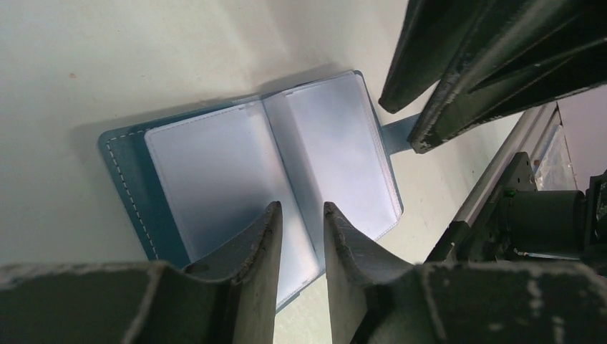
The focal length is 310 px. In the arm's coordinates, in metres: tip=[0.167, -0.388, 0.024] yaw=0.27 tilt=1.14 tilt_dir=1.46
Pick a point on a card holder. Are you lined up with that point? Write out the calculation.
Card holder: pixel (215, 165)
Going straight down, the gripper lands at: (287, 209)
Error right in the image ≈ -0.039 m
Error up in the image ≈ 0.020 m
Image right, in the arm's axes = (cos(yaw), sin(yaw)) = (cos(0.27), sin(0.27)) = (0.964, 0.267)
Image up, in the arm's axes = (-sin(yaw), cos(yaw)) = (-0.267, 0.964)
Move = error right · image right + error up · image up = -0.039 · (0.964, 0.267) + 0.020 · (-0.267, 0.964) = (-0.043, 0.009) m
Goal = tip + move = (0.167, -0.388) + (-0.043, 0.009) = (0.124, -0.379) m
Distance to move = √((-0.043)² + 0.009²) = 0.044 m
Lined up (within 0.02 m)? 0.044 ≥ 0.02, so no
